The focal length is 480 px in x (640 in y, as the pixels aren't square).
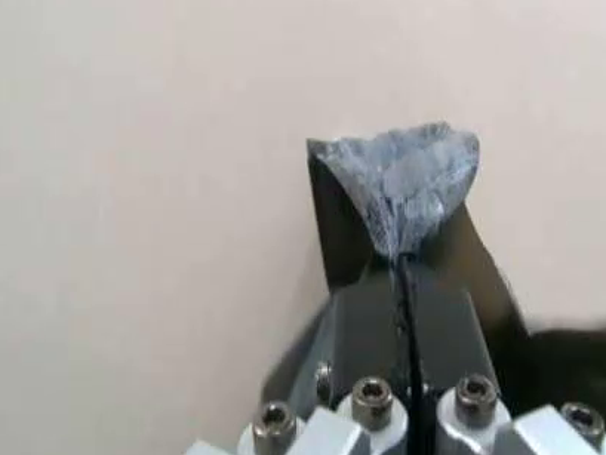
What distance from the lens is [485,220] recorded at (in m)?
0.509

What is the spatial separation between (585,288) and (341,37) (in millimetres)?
389

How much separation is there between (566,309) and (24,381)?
0.560 metres

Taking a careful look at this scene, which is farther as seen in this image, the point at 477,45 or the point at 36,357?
the point at 477,45

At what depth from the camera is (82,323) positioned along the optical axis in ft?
1.206

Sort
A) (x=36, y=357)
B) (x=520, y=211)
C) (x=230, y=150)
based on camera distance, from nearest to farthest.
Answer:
(x=36, y=357), (x=230, y=150), (x=520, y=211)

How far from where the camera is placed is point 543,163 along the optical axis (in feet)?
1.738

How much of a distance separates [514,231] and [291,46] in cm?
28.9

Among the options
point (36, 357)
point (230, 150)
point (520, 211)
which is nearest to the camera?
point (36, 357)

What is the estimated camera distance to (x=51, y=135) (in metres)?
0.378

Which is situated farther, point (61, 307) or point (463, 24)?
point (463, 24)

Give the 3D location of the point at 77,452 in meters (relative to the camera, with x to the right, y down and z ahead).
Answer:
(-0.162, 0.123, 0.354)

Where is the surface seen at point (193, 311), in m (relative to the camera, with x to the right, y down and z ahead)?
(-0.088, 0.052, 0.399)

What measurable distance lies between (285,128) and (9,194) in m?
0.218

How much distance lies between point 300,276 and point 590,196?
1.256 ft

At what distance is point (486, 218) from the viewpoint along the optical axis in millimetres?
510

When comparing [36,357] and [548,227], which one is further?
[548,227]

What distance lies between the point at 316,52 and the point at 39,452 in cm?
33.8

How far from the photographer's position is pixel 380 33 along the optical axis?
49.0 cm

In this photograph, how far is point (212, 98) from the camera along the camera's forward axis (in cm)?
43.1

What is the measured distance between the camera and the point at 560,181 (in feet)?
1.777

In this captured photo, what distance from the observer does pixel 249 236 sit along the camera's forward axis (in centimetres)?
42.5

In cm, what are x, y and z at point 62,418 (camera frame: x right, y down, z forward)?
(-17.1, 10.3, 35.4)
